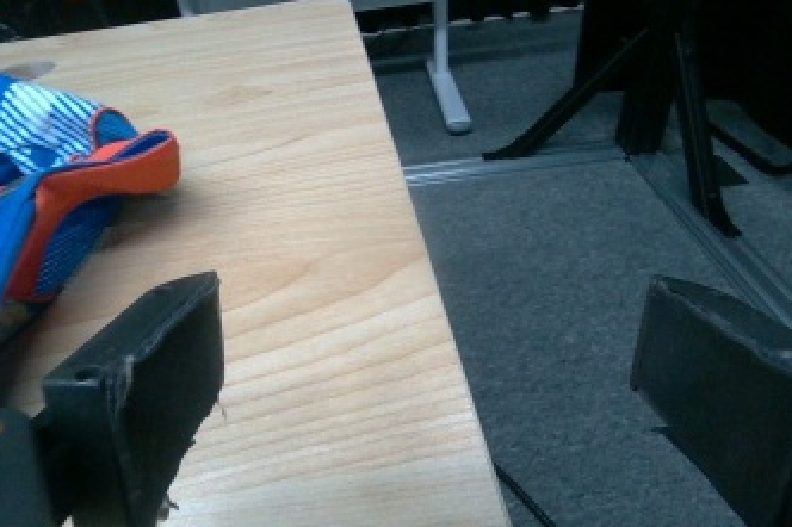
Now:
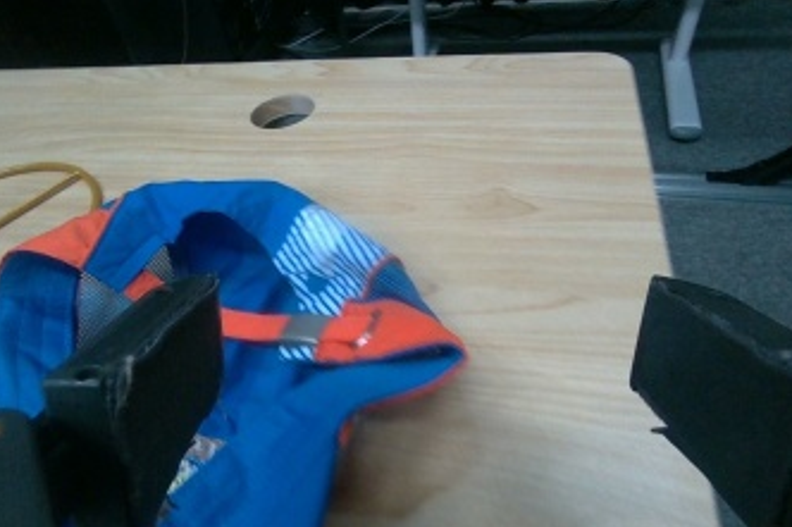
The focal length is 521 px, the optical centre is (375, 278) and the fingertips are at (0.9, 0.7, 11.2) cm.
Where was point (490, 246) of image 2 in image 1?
[228, 121]
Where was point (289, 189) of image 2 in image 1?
out of view
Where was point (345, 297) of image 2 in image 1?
[73, 157]
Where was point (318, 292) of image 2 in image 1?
[48, 165]
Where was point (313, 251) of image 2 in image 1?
[29, 118]
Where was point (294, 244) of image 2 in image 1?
[8, 117]
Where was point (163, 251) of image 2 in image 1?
out of view
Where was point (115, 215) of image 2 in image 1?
out of view
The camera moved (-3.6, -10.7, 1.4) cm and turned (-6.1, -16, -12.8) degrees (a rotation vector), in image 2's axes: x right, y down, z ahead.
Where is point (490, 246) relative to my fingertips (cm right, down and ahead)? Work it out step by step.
Same point in image 1: (228, 121)
Lens distortion: small
With the camera's turn undone = (228, 121) rotated by (6.1, 16, 12.8) degrees = (418, 51)
Shift in y = 51 - 246 = -195 px
Pixels from centre = 51 - 278 = -227 px
Depth = (focal length × move down - pixels from centre × move ahead) / shift = (521 × (-10.7) - (-227) × 1.4) / (-195) = (-5574.7 - (-317.8)) / (-195) = -5256.9 / (-195) = 27.0 cm
Right of the camera = (x - centre x) × depth / focal length = (490 - 375) × 27.0 / 521 = 6.0 cm
Down from the camera = (y - centre y) × depth / focal length = (246 - 278) × 27.0 / 521 = -1.7 cm
From the fingertips = (right, down, depth) - fingertips = (6.0, -1.7, 27.0) - (0.9, 0.7, 11.2) = (5.1, -2.4, 15.8) cm
Would closing now pinch that exact spot? no
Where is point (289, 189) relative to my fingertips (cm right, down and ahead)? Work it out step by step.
Same point in image 1: out of view, so can't triangulate
Depth by eye ≈ 24.7 cm
Right of the camera = (x - centre x) × depth / focal length = (289 - 375) × 24.7 / 521 = -4.1 cm
Down from the camera = (y - centre y) × depth / focal length = (189 - 278) × 24.7 / 521 = -4.2 cm
From the fingertips = (right, down, depth) - fingertips = (-4.1, -4.2, 24.7) - (0.9, 0.7, 11.2) = (-5.0, -4.9, 13.5) cm
Would closing now pinch that exact spot? no
